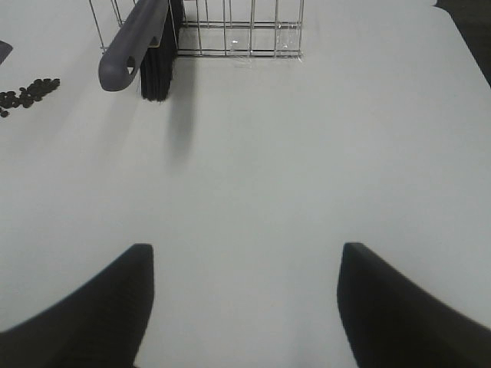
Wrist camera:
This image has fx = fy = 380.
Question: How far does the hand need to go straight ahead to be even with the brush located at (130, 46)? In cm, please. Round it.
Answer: 8

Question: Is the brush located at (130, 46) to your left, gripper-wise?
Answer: Yes

